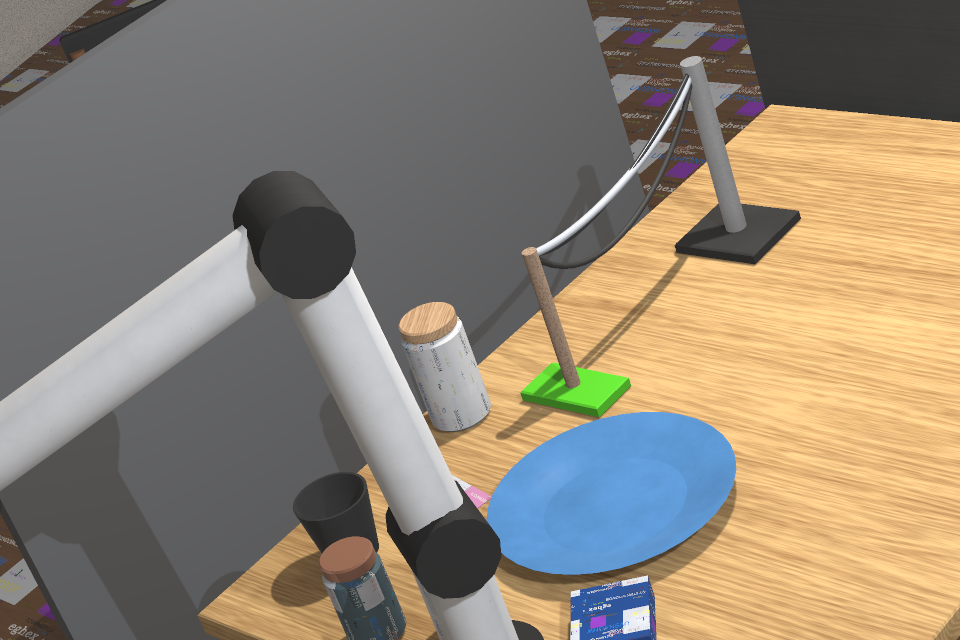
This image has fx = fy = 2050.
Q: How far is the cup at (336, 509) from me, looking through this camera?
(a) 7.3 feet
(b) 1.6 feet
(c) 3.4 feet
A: a
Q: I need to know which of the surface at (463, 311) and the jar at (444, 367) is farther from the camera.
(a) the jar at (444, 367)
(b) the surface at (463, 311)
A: b
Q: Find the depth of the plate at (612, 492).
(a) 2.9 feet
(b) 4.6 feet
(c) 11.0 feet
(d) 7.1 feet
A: d
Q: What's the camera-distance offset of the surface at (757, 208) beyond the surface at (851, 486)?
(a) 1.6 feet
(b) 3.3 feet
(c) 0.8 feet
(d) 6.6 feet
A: a
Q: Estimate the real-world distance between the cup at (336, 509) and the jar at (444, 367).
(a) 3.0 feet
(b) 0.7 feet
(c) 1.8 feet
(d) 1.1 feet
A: b
